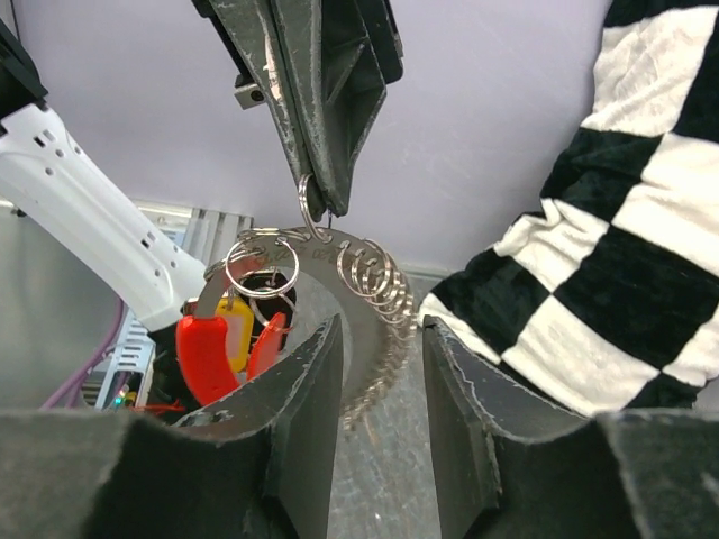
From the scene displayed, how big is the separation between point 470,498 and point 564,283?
609mm

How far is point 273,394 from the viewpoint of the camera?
8.9cm

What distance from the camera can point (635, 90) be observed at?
1.936 feet

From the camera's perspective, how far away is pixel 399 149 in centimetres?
72.4

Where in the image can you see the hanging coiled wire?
[390,294]

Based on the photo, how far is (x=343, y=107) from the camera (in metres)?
0.194

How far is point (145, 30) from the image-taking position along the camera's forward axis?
0.594 meters

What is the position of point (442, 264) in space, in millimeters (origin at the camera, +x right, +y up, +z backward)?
(153, 9, -883)

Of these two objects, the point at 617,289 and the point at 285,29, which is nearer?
the point at 285,29

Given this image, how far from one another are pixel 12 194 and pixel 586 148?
2.104ft

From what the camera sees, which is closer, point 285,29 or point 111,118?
point 285,29

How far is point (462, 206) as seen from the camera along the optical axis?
79.9 cm

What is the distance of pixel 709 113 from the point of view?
0.530m

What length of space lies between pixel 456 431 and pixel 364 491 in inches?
18.96

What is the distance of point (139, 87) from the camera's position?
639 millimetres

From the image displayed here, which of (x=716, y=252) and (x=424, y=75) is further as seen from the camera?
(x=424, y=75)

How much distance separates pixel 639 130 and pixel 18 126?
63.6cm

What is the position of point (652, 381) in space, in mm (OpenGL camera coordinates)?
(366, -140, -581)
